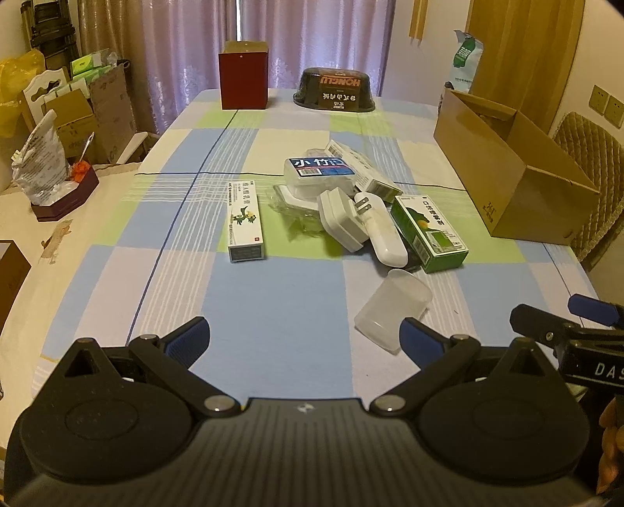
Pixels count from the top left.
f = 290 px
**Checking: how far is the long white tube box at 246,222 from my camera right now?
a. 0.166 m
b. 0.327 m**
b

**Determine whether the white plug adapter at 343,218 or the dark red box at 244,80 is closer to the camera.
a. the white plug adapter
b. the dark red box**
a

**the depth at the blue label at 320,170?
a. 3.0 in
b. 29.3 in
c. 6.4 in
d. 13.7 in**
d

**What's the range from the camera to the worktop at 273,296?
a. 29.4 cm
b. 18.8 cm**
a

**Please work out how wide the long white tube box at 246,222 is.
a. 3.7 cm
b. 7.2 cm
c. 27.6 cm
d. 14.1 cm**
a

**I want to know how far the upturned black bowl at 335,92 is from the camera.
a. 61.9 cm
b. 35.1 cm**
a

